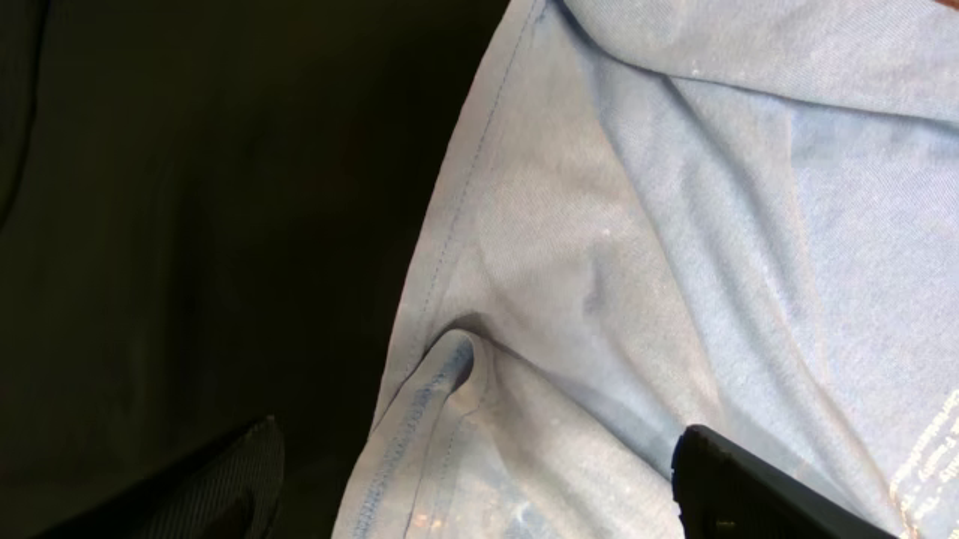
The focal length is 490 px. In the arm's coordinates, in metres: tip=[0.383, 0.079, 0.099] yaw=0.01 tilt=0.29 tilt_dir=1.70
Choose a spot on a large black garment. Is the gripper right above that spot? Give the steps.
Large black garment: at (225, 128)
Going straight down, the gripper lands at: (487, 320)
Gap right in the image ≈ -0.093 m
Gap up in the image ≈ 0.070 m
Image right, in the arm's axes = (cos(yaw), sin(yaw)) = (cos(0.01), sin(0.01)) = (1.000, 0.010)
Image up, in the arm's axes = (-sin(yaw), cos(yaw)) = (-0.010, 1.000)
Move = gap right × image right + gap up × image up = -0.093 × (1.000, 0.010) + 0.070 × (-0.010, 1.000) = (-0.094, 0.069) m
Goal = tip + move = (0.383, 0.079) + (-0.094, 0.069) = (0.289, 0.148) m
Distance to move = √((-0.094)² + 0.069²) = 0.117 m
Lined up (within 0.02 m)? 0.117 ≥ 0.02, so no
